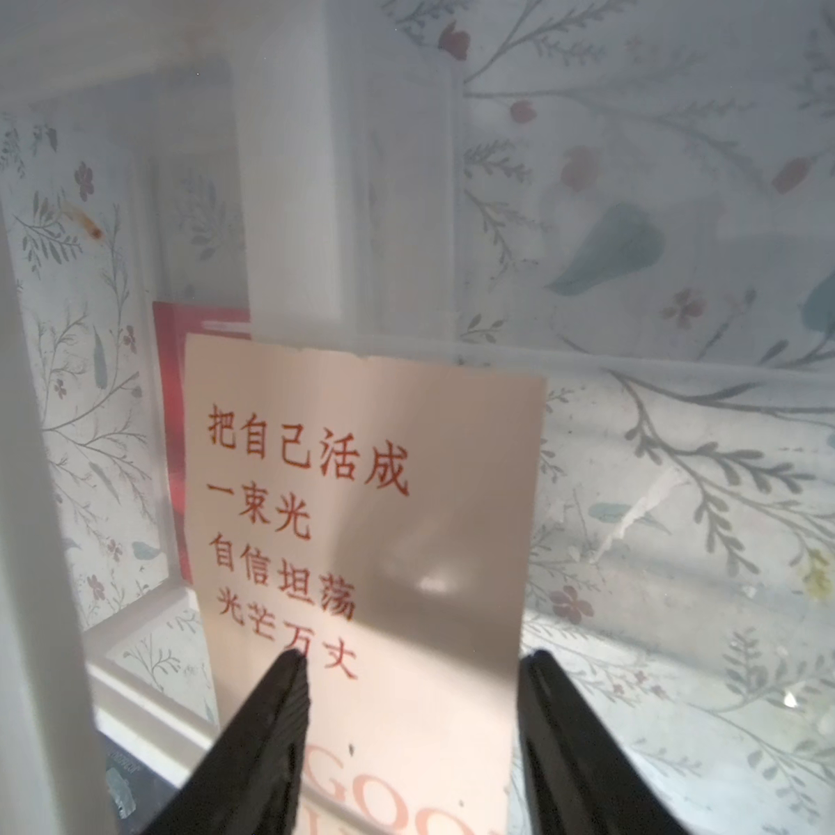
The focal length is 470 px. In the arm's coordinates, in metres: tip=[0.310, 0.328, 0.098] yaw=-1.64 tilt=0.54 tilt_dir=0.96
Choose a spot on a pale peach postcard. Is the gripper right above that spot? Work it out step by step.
Pale peach postcard: at (364, 551)
Going straight down, the gripper lands at: (434, 661)
Offset right in the picture ≈ -0.017 m
Offset up in the picture ≈ 0.020 m
Picture right, in the arm's axes = (cos(yaw), sin(yaw)) = (cos(-1.64), sin(-1.64)) = (-0.069, -0.998)
Picture up, in the arm's axes = (-sin(yaw), cos(yaw)) = (0.998, -0.069)
Move = offset right · picture right + offset up · picture up = -0.017 · (-0.069, -0.998) + 0.020 · (0.998, -0.069) = (0.021, 0.016) m
Goal = tip + move = (0.310, 0.328) + (0.021, 0.016) = (0.331, 0.344) m
Distance to move = √(0.021² + 0.016²) = 0.026 m
Lined up (within 0.02 m)? 0.026 ≥ 0.02, so no
